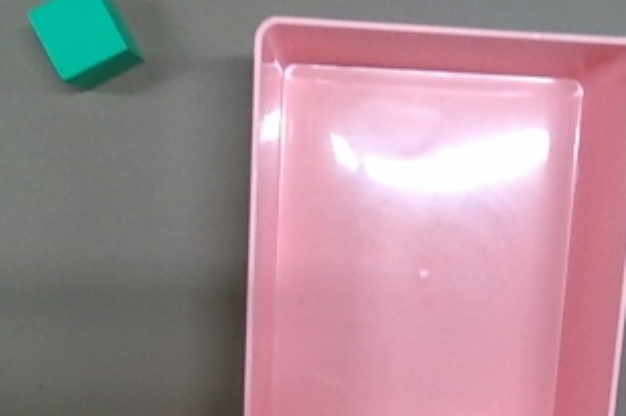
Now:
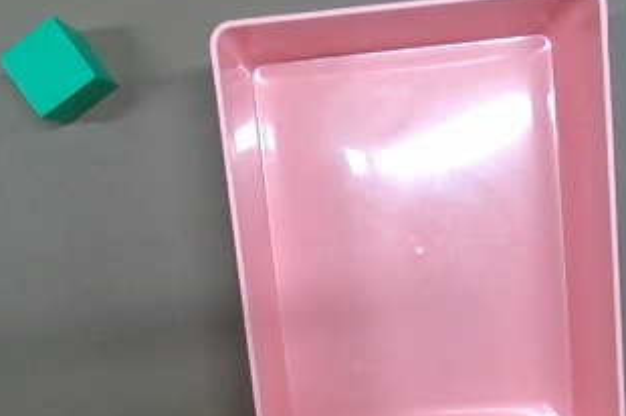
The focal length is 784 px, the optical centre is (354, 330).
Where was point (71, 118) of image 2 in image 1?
[91, 85]
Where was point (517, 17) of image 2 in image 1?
[557, 60]
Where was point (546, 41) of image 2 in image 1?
[579, 87]
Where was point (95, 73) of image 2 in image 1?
[126, 45]
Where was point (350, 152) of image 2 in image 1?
[369, 165]
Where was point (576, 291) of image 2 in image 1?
[572, 336]
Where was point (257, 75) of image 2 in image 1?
[288, 73]
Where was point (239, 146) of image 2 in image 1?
[263, 141]
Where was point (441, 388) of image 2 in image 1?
[424, 413]
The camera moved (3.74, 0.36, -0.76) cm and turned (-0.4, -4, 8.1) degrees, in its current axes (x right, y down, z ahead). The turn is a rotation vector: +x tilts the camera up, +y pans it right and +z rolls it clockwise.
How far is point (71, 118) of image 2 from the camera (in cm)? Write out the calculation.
Match in image 1: (91, 85)
Lens distortion: small
Corrected for the turn = (91, 85) rotated by (0.4, 4, -8.1) degrees = (119, 119)
Parallax in x = 119 - 71 = 48 px
Pixels from centre = 119 - 354 = -235 px
Depth = (focal length · move right - pixels from centre · move ahead) / parallax = (784 · 3.74 - (-235) · (-0.76)) / 48 = (2932.16 - 178.6) / 48 = 2753.56 / 48 = 57.4 cm
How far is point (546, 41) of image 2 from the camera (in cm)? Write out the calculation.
Match in image 1: (579, 87)
Lens distortion: small
Corrected for the turn = (579, 87) rotated by (0.4, 4, -8.1) degrees = (602, 42)
Parallax in x = 602 - 546 = 56 px
Pixels from centre = 602 - 354 = 248 px
Depth = (focal length · move right - pixels from centre · move ahead) / parallax = (784 · 3.74 - 248 · (-0.76)) / 56 = (2932.16 - (-188.48)) / 56 = 3120.64 / 56 = 55.7 cm
